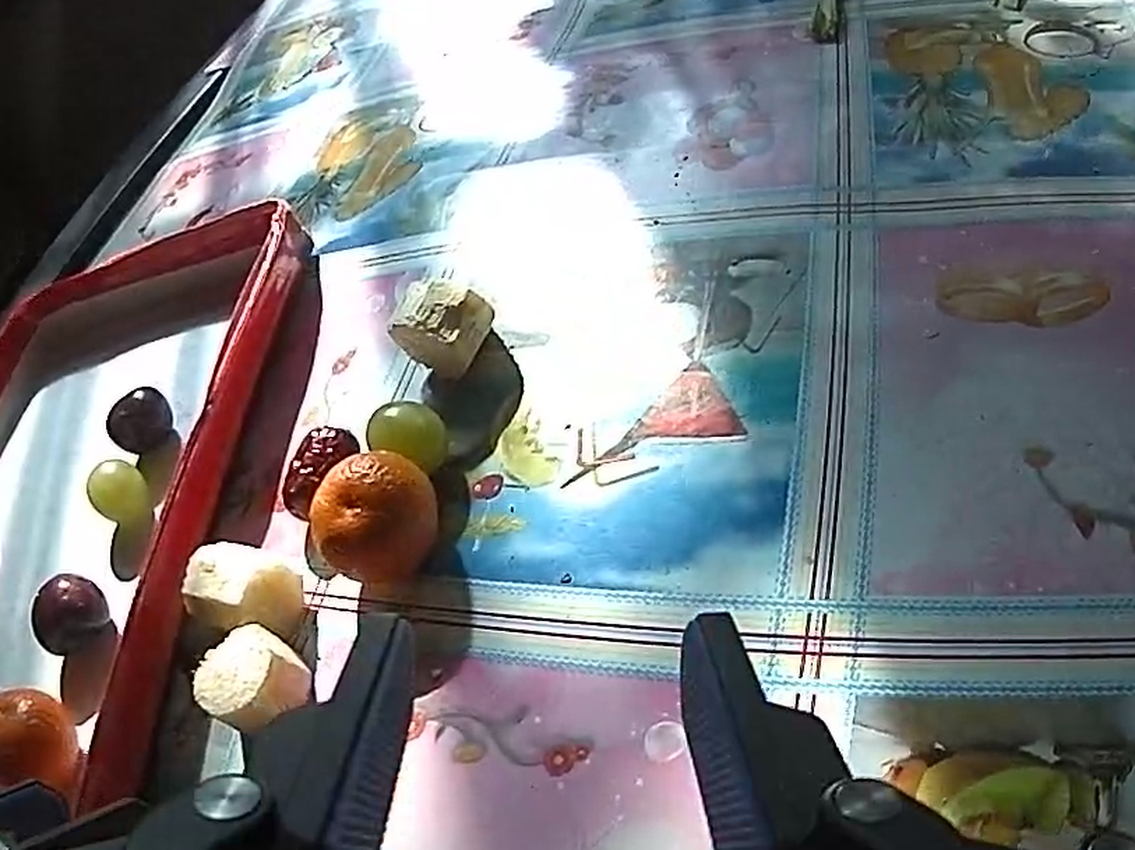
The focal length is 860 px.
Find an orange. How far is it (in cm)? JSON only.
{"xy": [377, 503], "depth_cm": 22.2}
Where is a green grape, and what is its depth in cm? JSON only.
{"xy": [399, 427], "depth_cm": 25.0}
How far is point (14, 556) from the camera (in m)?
0.319
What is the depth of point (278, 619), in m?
0.236
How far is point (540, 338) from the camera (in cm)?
27.9
